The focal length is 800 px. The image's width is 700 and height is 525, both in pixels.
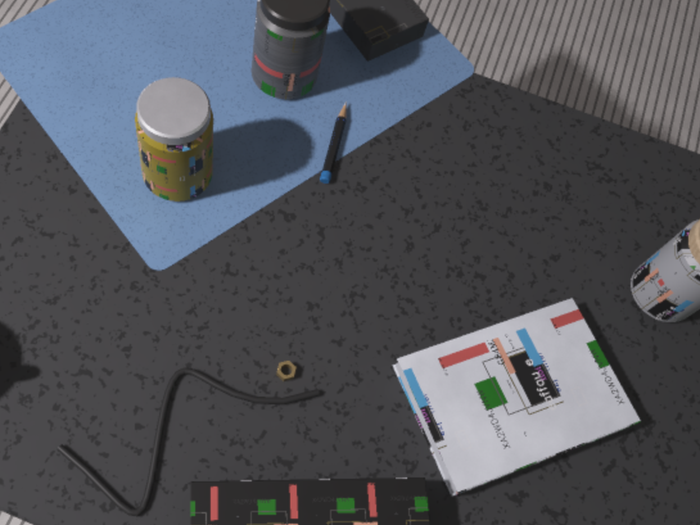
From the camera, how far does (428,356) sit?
0.742 meters

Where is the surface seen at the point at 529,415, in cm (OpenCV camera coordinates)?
(16.1, 13.8, 73.4)

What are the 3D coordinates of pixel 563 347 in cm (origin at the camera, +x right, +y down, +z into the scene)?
(19.9, 8.0, 76.9)

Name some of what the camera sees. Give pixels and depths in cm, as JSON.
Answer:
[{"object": "jar", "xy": [289, 34], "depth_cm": 77.0}, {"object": "book", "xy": [513, 395], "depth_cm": 74.0}, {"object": "box", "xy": [308, 510], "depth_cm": 64.9}]

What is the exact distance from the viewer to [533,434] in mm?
727

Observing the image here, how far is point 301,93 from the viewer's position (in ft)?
2.808

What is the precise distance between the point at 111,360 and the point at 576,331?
1.435ft

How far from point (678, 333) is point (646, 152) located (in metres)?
0.211

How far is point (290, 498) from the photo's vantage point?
0.651 m

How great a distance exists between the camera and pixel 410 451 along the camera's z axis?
2.369 ft

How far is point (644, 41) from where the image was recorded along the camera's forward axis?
82.19 inches

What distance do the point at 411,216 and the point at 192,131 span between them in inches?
9.90

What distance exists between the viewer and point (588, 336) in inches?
30.65

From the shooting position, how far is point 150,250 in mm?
762

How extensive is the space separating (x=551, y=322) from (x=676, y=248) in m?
0.126
